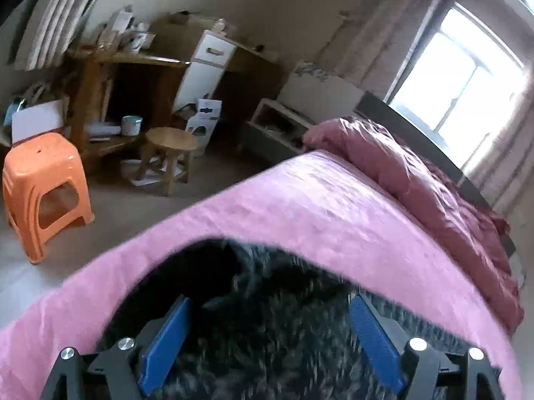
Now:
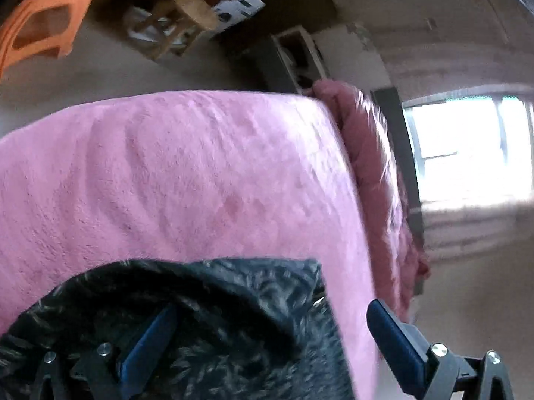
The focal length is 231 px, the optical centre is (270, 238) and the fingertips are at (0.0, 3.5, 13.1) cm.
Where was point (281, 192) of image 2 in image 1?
[298, 246]
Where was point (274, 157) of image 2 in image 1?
[279, 222]
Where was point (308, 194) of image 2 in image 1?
[331, 233]
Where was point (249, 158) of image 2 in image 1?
[253, 234]
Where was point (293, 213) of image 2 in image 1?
[320, 256]
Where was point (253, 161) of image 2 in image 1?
[258, 235]
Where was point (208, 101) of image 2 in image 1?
[201, 210]
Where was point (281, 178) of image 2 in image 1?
[293, 234]
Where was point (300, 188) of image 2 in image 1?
[320, 232]
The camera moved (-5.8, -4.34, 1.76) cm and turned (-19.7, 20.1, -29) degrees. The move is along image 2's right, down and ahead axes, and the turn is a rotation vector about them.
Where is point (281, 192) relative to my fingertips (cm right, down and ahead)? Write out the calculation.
In image 1: (298, 246)
Lens distortion: small
Without the rotation = (298, 246) rotated by (19.7, -20.1, 29) degrees = (231, 159)
Disparity in x = 231 − 281 = -50 px
Pixels from centre = 231 − 270 = -39 px
Depth = (focal length × move right − pixels from centre × move ahead) ÷ disparity = (231 × (-5.8) − (-39) × 1.76) ÷ (-50) = (-1339.8 − (-68.64)) ÷ (-50) = -1271.16 ÷ (-50) = 25.4 cm
Right of the camera = (x − centre x) × depth ÷ focal length = (281 − 270) × 25.4 ÷ 231 = 1.2 cm
Down from the camera = (y − centre y) × depth ÷ focal length = (192 − 238) × 25.4 ÷ 231 = -5.1 cm
From the fingertips = (right, down, depth) − fingertips = (1.2, -5.1, 25.4) − (0.0, 3.5, 13.1) = (1.2, -8.6, 12.3) cm
Between the fingers? no
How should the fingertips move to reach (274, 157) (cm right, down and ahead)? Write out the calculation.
In image 1: (279, 222)
Lens distortion: small
Without the rotation = (279, 222) rotated by (19.7, -20.1, 29) degrees = (225, 122)
Disparity in x = 225 − 274 = -49 px
Pixels from centre = 225 − 270 = -45 px
Depth = (focal length × move right − pixels from centre × move ahead) ÷ disparity = (231 × (-5.8) − (-45) × 1.76) ÷ (-49) = (-1339.8 − (-79.2)) ÷ (-49) = -1260.6 ÷ (-49) = 25.7 cm
Right of the camera ≈ 0.5 cm
Down from the camera ≈ -9.5 cm
From the fingertips = (right, down, depth) − fingertips = (0.5, -9.5, 25.7) − (0.0, 3.5, 13.1) = (0.5, -13.0, 12.6) cm
Between the fingers? no
